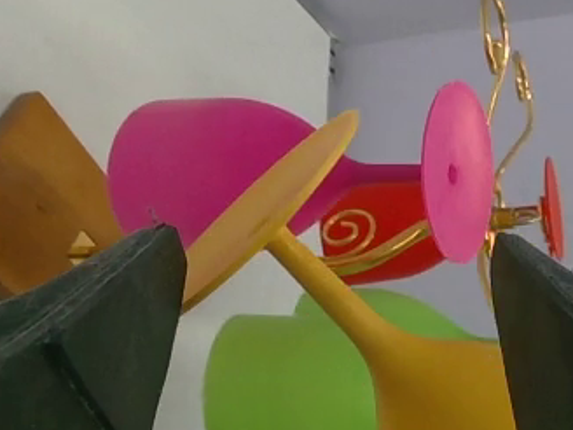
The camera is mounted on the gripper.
How far from point [142, 420] is point [180, 44]? Answer in cm.
Close to 58.7 centimetres.

Pick the farther one: point [142, 420] or point [180, 44].
Point [180, 44], by depth.

Distance, point [517, 427] to point [51, 222]? Answer in cm.
Roughly 43.0 centimetres.

I'm trying to tell which is farther from the camera, point [517, 427] or point [423, 34].
The more distant is point [423, 34].

depth of point [51, 222]
Answer in cm.
Somewhere near 49.8 centimetres.

Now find how far point [423, 34] is from point [184, 180]. Answer in cm.
Best guess: 80.3 centimetres.

How much distance separates the camera from point [18, 357]? Answer in cm.
That's 8.4 centimetres.

